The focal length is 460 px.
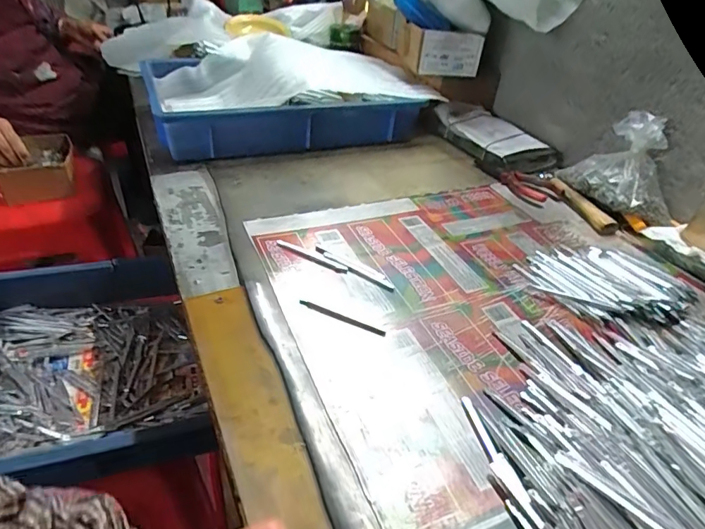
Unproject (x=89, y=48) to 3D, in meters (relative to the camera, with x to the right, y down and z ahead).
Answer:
(-0.719, -0.591, 1.256)

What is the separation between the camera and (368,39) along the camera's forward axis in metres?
0.994

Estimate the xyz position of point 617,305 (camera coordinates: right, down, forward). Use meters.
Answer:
(0.268, 0.041, 0.465)

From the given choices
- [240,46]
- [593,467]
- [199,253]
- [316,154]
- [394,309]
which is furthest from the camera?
[240,46]

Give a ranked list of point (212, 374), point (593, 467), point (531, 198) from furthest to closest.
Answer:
point (531, 198), point (212, 374), point (593, 467)

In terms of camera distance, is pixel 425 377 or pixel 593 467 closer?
pixel 593 467

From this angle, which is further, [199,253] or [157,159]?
[157,159]

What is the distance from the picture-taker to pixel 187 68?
81.8 centimetres

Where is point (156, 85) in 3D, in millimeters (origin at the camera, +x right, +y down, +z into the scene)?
(-350, -320, 821)

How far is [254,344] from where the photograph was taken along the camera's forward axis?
0.405 metres

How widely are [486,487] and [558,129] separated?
646mm

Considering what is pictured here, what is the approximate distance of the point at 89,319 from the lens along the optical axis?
2.024 ft

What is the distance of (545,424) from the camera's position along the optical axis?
0.351m

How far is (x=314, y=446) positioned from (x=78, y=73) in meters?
1.345

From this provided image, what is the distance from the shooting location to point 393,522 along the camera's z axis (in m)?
0.288

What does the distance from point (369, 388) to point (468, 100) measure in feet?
2.118

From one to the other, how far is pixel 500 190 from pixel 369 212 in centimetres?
22.2

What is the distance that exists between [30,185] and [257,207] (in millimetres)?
545

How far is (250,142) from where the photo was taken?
0.679 meters

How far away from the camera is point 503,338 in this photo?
1.412 feet

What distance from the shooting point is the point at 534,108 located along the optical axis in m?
0.800

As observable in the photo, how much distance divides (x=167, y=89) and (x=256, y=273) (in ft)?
1.776
